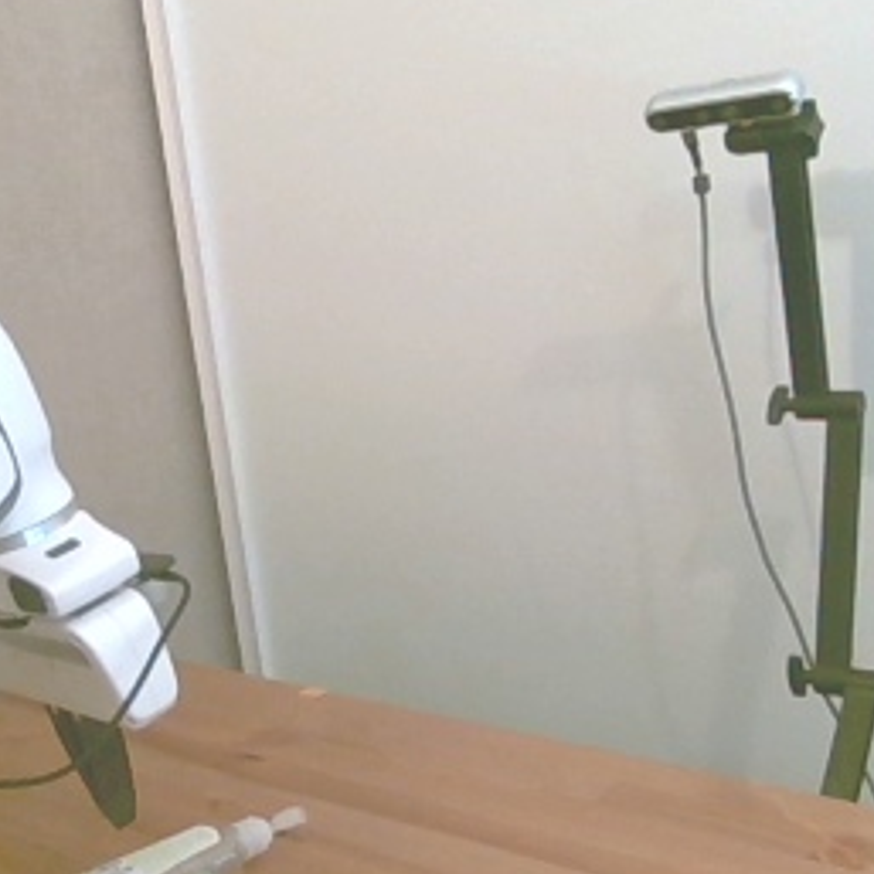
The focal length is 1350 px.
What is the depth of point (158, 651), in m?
0.790
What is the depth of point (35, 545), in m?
0.797
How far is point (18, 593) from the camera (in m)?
0.784
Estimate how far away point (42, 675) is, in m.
0.849
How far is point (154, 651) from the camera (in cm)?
78.8
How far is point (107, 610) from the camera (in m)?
0.780
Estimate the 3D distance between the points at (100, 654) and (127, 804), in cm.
16.3
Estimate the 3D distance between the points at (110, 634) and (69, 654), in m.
0.053
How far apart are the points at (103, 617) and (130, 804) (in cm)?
17.5
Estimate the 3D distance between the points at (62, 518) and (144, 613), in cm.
7.8
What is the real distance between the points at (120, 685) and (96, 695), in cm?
3.6
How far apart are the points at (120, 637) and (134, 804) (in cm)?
16.8
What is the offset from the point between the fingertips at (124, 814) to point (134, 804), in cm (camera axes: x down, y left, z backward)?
-0.8, -0.7, 0.4
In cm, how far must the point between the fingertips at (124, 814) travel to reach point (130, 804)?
1.2
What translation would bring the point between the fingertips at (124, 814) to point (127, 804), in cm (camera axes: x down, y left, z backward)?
-0.9, -0.3, 0.8
